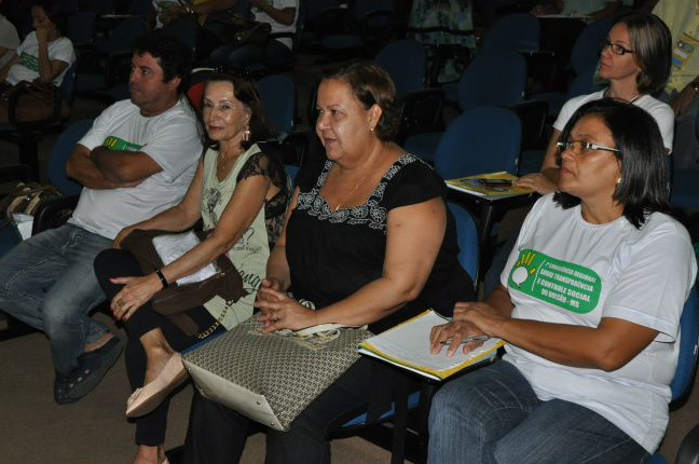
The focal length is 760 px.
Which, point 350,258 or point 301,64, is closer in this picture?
point 350,258

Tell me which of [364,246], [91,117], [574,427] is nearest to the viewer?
[574,427]

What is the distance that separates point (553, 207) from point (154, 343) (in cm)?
125

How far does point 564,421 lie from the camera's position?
1739mm

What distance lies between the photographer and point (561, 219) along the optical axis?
1.99 metres

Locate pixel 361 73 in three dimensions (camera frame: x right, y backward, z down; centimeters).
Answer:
(3, -213, -44)

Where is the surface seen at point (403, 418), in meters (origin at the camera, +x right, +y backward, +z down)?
(0.14, -1.98, 0.48)

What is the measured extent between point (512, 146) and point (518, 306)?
1.37 metres

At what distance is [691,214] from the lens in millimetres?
2570

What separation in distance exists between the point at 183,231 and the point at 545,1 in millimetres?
9047

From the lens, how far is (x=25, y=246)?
291 centimetres

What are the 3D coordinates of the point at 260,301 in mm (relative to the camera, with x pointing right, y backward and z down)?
(-246, -2107, 193)

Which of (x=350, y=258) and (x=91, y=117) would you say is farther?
(x=91, y=117)

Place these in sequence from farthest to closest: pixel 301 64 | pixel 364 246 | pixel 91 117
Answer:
pixel 301 64
pixel 91 117
pixel 364 246

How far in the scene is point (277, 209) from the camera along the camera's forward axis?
2519 mm

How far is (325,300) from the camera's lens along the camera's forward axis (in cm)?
218

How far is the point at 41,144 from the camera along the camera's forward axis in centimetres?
636

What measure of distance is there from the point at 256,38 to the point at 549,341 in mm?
5131

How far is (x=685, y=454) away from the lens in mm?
1555

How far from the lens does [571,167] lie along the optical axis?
187 cm

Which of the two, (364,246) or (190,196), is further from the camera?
(190,196)

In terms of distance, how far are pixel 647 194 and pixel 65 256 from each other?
2.12m

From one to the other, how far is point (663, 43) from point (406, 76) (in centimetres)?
219
